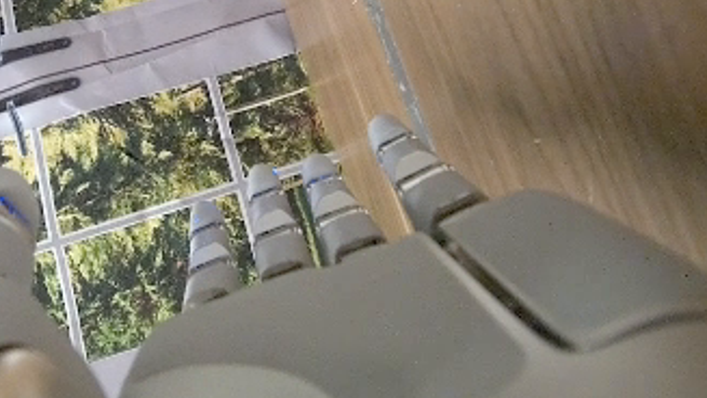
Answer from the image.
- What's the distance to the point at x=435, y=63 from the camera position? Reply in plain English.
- It's 22.3cm away.
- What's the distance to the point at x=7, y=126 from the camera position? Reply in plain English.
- It's about 42.8cm away.
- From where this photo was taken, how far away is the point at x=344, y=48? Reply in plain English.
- I'd say 34.9cm.
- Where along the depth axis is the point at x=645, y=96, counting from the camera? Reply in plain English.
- 13.1cm from the camera.
